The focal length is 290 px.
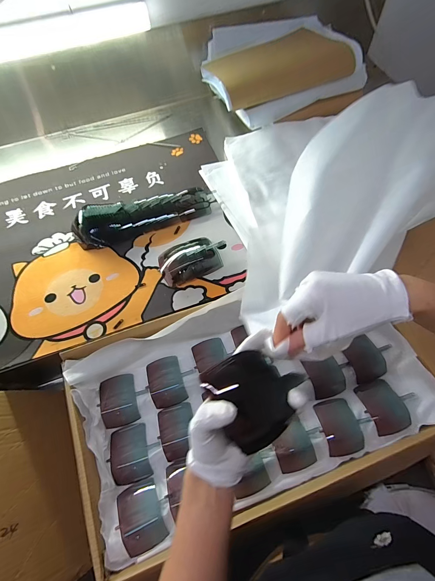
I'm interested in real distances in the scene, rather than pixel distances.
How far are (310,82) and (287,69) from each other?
0.200ft

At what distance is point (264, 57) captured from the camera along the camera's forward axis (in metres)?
0.691

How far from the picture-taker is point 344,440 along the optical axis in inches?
19.01

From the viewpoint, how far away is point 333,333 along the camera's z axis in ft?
0.880

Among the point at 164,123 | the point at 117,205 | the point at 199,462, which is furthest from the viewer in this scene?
the point at 164,123

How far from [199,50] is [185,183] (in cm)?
41.7

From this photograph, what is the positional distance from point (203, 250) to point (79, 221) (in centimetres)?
28.4

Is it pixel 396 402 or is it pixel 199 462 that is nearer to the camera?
pixel 199 462

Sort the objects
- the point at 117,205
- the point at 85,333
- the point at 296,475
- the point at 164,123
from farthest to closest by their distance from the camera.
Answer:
the point at 164,123, the point at 117,205, the point at 85,333, the point at 296,475

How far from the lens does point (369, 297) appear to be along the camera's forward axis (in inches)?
10.40

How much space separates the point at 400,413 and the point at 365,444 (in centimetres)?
8.3

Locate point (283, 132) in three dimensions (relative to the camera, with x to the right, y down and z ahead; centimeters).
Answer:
(16.0, -38.2, 69.4)

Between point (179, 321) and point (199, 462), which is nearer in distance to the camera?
point (199, 462)

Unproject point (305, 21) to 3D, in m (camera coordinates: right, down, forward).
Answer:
(0.234, -0.714, 0.763)

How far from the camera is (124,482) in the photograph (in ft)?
1.580

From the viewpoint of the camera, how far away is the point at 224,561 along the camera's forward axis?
28.9 cm

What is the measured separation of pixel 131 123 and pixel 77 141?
0.153 meters

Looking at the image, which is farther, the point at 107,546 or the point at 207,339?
the point at 207,339

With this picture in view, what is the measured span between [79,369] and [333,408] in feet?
1.510

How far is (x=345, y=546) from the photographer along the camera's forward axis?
30.6 cm

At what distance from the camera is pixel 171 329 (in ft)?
1.702

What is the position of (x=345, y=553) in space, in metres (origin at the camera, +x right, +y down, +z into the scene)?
(0.131, 0.269, 0.294)

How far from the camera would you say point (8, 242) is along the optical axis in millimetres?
630
